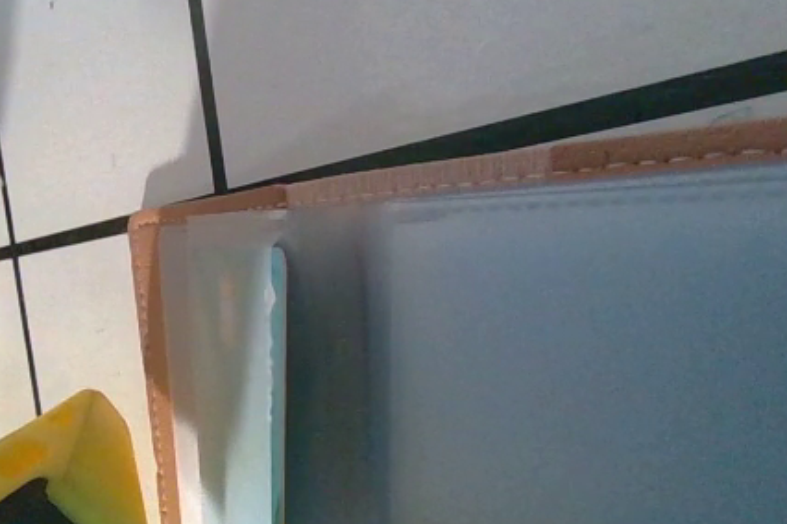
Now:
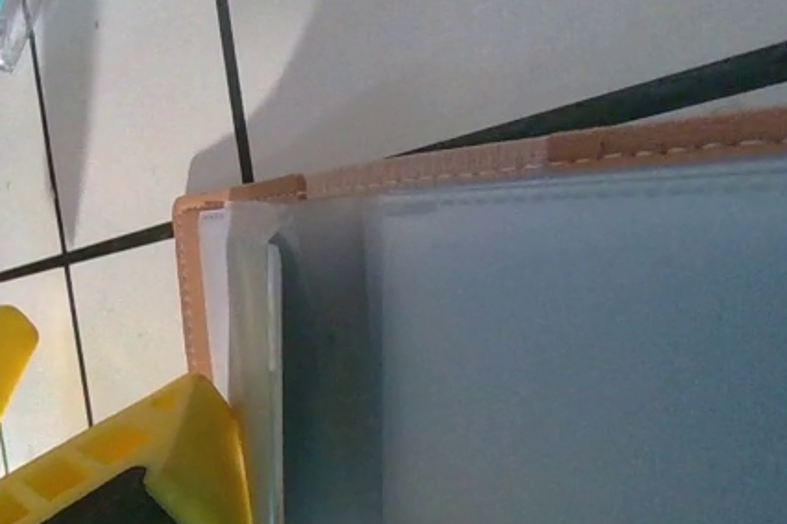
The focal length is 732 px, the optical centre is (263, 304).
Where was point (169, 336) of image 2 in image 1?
[128, 334]
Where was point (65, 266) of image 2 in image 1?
[14, 258]
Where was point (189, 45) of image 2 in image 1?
[155, 28]
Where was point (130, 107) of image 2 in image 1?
[88, 93]
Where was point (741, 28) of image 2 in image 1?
[756, 31]
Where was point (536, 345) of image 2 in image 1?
[535, 352]
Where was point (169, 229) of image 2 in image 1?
[129, 222]
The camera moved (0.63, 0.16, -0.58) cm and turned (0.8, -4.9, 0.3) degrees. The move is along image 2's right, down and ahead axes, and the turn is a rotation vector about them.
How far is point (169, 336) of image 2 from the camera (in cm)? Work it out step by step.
In image 1: (128, 334)
Lens distortion: small
With the camera's turn undone = (128, 334) rotated by (-0.8, 4.9, -0.3) degrees = (192, 344)
Shift in x = 192 - 169 = 23 px
Pixels from centre = 192 - 263 = -71 px
Depth = (focal length × move right - pixels from centre × move ahead) / shift = (732 × 0.63 - (-71) × (-0.58)) / 23 = (461.16 - 41.18) / 23 = 419.98 / 23 = 18.3 cm
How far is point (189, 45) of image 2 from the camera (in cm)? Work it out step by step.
In image 1: (155, 28)
Lens distortion: small
With the camera's turn undone = (155, 28) rotated by (-0.8, 4.9, -0.3) degrees = (217, 42)
Shift in x = 217 - 189 = 28 px
Pixels from centre = 217 - 263 = -46 px
Depth = (focal length × move right - pixels from centre × move ahead) / shift = (732 × 0.63 - (-46) × (-0.58)) / 28 = (461.16 - 26.68) / 28 = 434.48 / 28 = 15.5 cm
